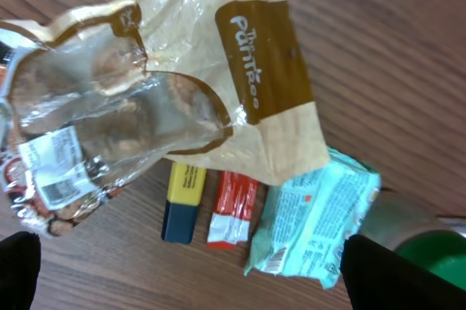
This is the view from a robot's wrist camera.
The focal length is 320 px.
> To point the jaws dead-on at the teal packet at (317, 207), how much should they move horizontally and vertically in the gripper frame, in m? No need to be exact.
right: 0.09 meters / down: 0.07 meters
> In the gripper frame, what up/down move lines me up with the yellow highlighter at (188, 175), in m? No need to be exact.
down: 0.05 meters
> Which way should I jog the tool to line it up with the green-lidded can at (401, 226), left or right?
right
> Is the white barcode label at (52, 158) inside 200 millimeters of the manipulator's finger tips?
yes
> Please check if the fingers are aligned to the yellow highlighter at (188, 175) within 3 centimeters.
no
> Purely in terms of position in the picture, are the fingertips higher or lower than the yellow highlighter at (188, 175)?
lower
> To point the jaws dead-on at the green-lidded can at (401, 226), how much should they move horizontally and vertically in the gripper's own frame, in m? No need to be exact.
right: 0.14 meters / down: 0.07 meters
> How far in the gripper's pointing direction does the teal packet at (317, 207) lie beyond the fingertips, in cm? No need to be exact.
11 centimeters
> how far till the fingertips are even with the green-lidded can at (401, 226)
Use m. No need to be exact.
0.09 meters
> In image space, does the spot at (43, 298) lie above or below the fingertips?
below
